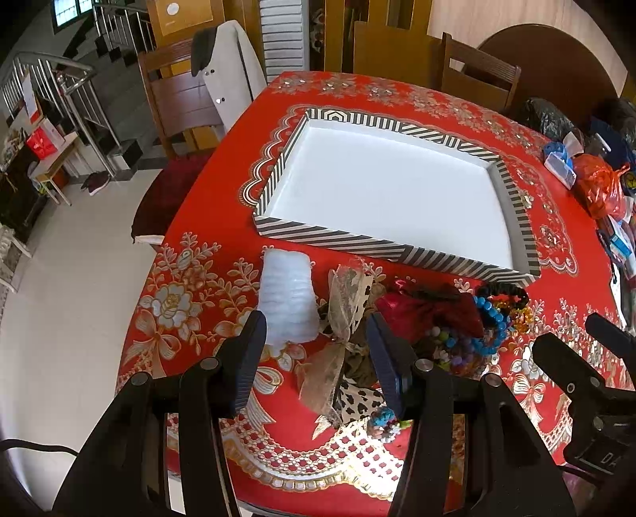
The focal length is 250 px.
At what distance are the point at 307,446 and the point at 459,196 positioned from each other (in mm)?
343

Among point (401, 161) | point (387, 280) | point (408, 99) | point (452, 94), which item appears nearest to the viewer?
point (387, 280)

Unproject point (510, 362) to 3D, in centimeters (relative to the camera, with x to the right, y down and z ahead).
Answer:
(21.2, 11.1, 18.5)

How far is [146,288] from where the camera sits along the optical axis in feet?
0.744

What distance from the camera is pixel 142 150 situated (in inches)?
62.35

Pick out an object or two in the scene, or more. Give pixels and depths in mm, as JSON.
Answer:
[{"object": "white padded roll", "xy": [288, 296], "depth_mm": 185}]

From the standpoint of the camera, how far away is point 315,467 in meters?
0.151

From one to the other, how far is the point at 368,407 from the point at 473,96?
3.688 ft

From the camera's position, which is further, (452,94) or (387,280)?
(452,94)

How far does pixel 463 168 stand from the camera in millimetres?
318

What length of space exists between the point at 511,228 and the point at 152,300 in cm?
45.8

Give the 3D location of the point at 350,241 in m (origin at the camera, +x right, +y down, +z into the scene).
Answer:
(0.033, -0.017, 0.225)

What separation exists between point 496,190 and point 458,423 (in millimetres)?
333

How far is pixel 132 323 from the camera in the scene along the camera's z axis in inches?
8.15

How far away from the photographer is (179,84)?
0.620 m

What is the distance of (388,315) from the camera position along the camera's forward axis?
0.177 m

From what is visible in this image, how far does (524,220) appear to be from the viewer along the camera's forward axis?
0.235m

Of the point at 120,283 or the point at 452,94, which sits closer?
the point at 452,94
